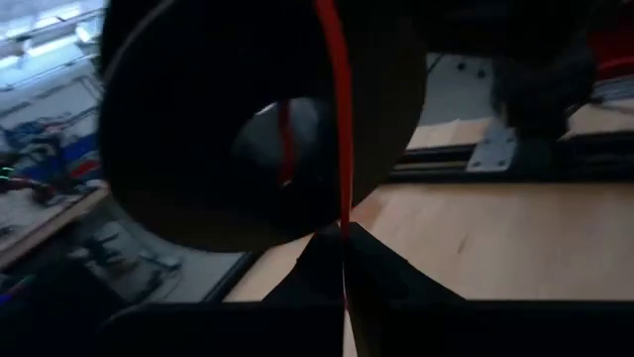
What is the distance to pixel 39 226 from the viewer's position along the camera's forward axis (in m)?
1.91

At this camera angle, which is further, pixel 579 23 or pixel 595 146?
pixel 595 146

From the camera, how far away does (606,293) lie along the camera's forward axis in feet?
0.85

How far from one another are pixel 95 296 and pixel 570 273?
83.63 inches

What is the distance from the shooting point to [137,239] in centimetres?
253.5

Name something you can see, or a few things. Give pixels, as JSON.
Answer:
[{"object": "red wire", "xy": [345, 233]}]

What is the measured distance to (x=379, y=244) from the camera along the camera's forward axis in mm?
87

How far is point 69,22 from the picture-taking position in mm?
4307

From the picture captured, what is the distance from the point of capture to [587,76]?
310mm

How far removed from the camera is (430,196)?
460 mm

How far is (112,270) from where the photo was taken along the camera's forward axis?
2664 millimetres

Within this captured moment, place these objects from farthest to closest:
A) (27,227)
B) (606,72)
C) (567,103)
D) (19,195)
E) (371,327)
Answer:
(19,195), (27,227), (606,72), (567,103), (371,327)

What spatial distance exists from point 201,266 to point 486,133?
2.14m

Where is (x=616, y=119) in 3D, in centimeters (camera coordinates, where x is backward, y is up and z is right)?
(-39.8, 7.7, 37.4)

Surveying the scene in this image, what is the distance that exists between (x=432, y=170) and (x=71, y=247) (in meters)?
2.45

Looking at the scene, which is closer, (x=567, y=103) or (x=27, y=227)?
(x=567, y=103)

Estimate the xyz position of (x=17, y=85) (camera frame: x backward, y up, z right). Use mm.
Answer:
(-3959, 1189, -3763)

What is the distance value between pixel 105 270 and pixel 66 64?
3.27 m
